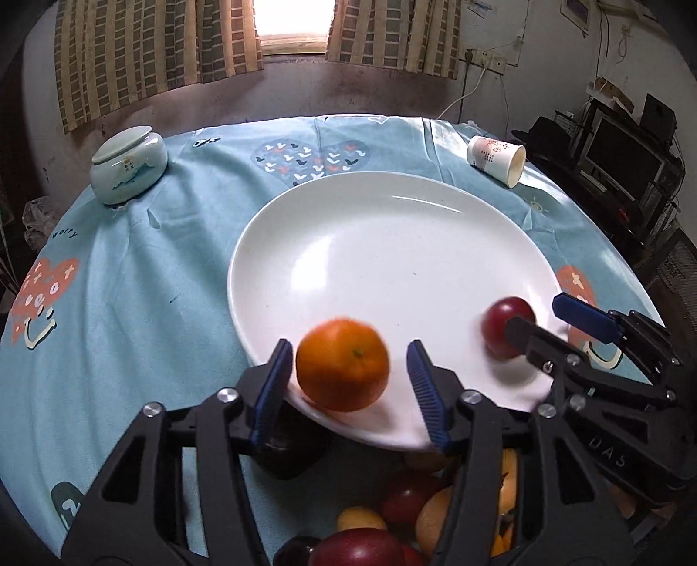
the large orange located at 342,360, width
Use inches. 1.5 in
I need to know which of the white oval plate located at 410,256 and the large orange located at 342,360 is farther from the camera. the white oval plate
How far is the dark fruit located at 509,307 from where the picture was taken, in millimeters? 146 mm
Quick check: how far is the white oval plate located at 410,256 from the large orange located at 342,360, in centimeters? 14.6 cm
